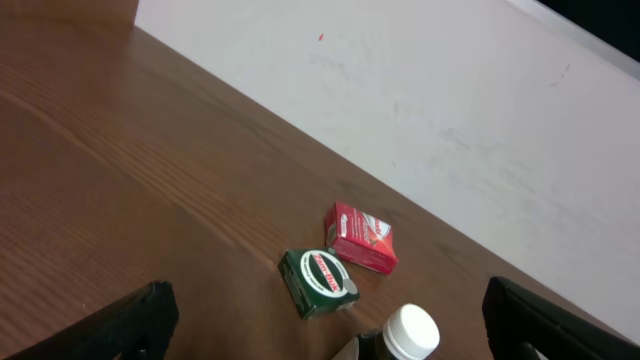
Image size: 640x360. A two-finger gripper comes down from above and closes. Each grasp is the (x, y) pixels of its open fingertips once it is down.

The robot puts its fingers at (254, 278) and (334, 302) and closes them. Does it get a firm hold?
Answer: No

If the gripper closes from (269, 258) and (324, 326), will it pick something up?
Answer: Yes

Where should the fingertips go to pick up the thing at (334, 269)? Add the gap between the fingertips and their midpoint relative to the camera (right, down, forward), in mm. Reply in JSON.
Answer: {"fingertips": [[279, 256], [346, 317]], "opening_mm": 90, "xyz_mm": [-12, 106, 325]}

